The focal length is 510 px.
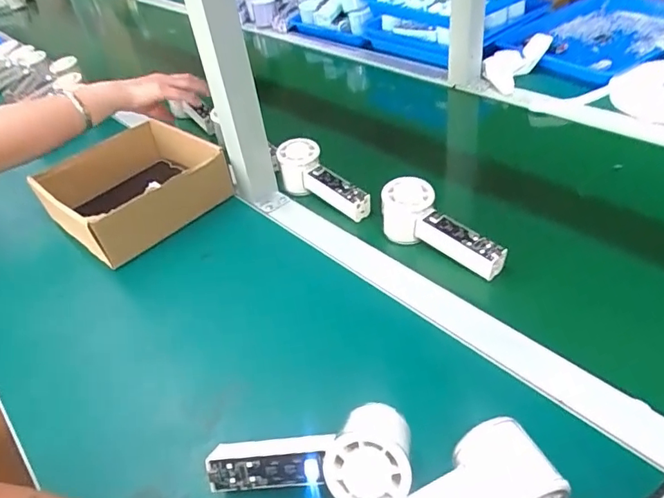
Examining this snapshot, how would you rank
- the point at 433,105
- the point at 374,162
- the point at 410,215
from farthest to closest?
the point at 433,105 → the point at 374,162 → the point at 410,215

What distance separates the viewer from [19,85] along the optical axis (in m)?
1.221

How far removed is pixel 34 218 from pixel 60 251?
0.209 feet

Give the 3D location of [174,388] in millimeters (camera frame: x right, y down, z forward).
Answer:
(-252, 224, 823)

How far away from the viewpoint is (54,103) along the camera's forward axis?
0.747 meters

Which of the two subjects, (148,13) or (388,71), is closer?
(388,71)

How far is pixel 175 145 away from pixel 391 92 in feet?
1.581

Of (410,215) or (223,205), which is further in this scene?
(223,205)

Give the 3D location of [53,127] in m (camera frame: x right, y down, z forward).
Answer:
(-0.415, -0.181, 0.767)

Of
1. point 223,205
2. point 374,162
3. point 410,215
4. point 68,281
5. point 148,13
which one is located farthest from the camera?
point 148,13

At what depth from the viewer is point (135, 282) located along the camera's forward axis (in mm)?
758

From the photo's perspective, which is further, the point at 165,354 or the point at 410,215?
the point at 165,354

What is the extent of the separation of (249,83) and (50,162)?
0.334 meters

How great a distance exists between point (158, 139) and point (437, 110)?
21.72 inches

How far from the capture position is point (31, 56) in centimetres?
123.6

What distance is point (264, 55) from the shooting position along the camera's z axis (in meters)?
1.490

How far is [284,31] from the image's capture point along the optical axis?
129.5 cm

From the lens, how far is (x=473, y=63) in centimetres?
89.2

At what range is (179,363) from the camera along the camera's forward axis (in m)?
0.818

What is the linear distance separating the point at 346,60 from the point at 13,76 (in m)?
0.814

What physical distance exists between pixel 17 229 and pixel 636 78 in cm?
97.6

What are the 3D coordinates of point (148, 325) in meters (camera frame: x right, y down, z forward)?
(-0.284, 0.119, 0.797)

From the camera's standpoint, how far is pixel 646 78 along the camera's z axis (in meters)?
0.798
